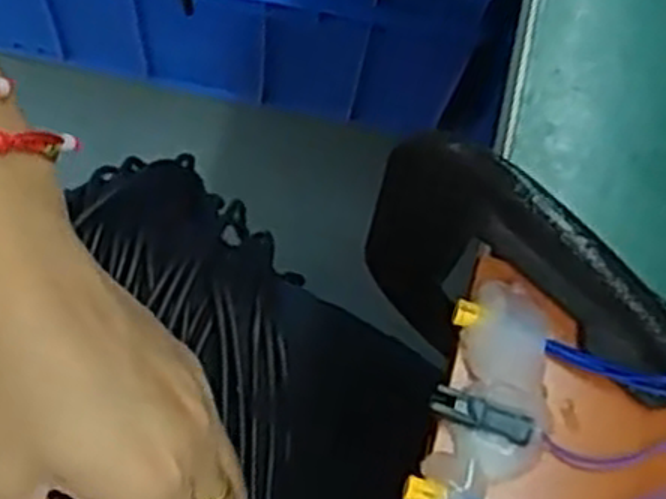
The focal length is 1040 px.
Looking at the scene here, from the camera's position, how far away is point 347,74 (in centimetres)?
100.0

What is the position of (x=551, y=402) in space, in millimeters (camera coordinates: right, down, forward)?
(57, 41, 281)

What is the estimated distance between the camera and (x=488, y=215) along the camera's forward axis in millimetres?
286

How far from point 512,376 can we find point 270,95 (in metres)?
0.83

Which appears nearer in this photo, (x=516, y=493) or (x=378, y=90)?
(x=516, y=493)

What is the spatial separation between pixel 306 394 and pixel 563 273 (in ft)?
0.65

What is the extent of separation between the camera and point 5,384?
0.29 m

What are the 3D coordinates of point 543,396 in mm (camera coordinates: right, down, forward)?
(55, 39, 279)

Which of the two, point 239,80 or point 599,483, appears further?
point 239,80

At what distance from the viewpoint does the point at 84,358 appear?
0.971 ft

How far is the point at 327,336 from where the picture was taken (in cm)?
46.3

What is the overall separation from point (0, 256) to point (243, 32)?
70.1cm

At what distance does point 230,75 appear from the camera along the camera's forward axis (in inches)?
41.44

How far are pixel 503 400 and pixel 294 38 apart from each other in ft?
2.36

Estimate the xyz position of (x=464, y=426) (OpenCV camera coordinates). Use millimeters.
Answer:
(34, 46, 274)

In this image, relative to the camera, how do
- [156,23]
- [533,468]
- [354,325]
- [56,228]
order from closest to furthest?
1. [533,468]
2. [56,228]
3. [354,325]
4. [156,23]

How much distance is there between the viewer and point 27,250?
298 millimetres

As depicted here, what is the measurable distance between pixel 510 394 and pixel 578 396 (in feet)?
0.07

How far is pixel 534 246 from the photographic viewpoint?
282 millimetres

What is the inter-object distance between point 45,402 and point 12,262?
4.2 cm

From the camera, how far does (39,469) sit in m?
0.29

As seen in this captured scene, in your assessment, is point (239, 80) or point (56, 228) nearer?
point (56, 228)

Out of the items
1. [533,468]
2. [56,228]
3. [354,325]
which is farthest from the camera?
[354,325]
